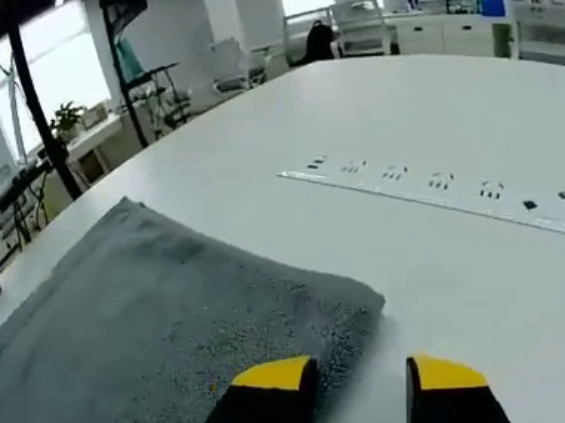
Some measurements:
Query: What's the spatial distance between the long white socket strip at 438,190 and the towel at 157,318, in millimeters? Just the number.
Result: 230
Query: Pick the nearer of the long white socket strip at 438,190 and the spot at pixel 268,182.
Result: long white socket strip at 438,190
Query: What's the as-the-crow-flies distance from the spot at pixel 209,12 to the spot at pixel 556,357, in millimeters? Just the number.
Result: 4893
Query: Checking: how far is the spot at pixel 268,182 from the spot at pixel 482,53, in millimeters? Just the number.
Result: 2307
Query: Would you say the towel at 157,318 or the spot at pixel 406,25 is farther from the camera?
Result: spot at pixel 406,25
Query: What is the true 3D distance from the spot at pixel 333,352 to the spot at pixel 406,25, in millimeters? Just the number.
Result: 2643
